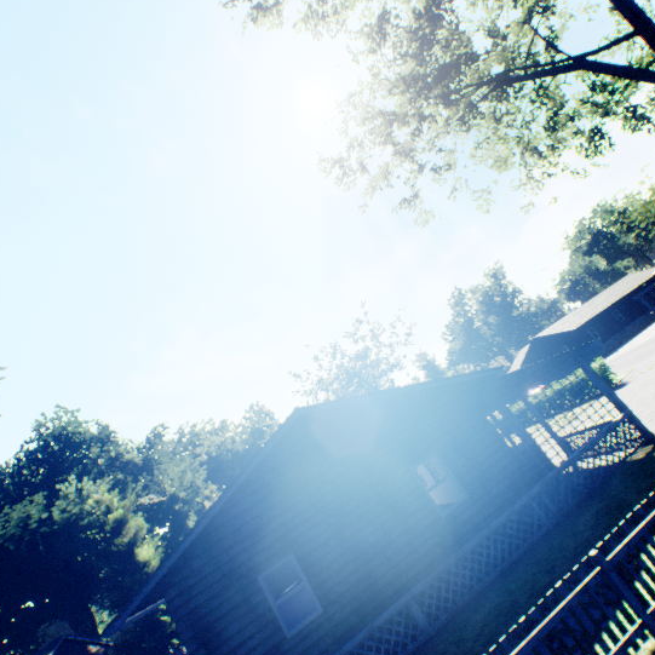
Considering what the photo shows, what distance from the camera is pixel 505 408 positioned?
42.0 ft

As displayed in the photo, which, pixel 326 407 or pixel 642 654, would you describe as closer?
pixel 642 654

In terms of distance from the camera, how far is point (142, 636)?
2789 centimetres

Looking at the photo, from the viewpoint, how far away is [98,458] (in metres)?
47.3

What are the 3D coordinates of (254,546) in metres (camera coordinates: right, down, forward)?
(-1.90, 5.82, 9.93)

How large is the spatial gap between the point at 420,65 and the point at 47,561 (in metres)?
45.5

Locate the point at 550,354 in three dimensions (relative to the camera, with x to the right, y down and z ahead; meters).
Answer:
(30.76, 3.90, 52.12)

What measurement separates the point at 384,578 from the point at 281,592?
19403mm

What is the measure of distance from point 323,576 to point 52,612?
40.3m

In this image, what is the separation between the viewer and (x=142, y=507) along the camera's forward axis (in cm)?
4303

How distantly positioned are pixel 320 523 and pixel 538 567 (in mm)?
5575

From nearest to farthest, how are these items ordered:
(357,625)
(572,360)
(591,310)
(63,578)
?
(357,625) < (572,360) < (63,578) < (591,310)

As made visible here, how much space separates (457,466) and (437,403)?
1983mm

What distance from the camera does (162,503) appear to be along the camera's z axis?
142 ft

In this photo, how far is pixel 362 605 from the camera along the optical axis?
31.0 ft

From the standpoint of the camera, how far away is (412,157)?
1826 cm

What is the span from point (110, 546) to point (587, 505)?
3446 centimetres

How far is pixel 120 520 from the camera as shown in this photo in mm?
32058

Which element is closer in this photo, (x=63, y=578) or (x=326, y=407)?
(x=326, y=407)

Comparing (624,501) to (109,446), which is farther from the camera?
(109,446)

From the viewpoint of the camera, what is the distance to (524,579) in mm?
8901

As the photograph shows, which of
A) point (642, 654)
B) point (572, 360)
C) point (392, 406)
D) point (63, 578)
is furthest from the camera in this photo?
point (63, 578)

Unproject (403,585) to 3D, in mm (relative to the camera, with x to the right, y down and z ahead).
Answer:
(2026, 6838, 9723)
